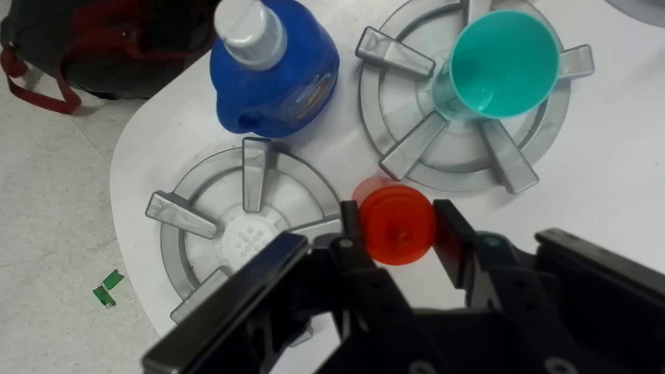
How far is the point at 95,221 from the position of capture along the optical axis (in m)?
0.752

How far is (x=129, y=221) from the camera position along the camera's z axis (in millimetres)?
280

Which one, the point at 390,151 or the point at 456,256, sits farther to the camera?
the point at 390,151

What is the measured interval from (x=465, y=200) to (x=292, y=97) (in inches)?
5.52

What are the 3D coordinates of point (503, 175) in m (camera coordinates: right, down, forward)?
(0.104, -0.007, 0.231)

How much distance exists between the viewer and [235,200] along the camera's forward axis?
0.871 ft

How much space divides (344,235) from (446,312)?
0.044 m

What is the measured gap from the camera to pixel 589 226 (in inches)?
9.86

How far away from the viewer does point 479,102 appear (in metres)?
0.230

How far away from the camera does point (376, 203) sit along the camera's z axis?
16.5 centimetres

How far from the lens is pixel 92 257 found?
758 mm

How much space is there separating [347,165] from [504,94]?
0.347 ft

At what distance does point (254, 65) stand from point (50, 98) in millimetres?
775

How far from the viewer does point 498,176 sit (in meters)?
0.237

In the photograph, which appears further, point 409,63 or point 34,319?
point 34,319

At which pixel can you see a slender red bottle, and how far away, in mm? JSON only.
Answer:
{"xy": [397, 228], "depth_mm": 165}

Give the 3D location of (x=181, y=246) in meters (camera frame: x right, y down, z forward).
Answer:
(-0.108, 0.043, 0.273)

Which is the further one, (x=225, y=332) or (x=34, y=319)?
(x=34, y=319)

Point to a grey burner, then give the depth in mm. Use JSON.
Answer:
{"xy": [254, 174], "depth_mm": 247}
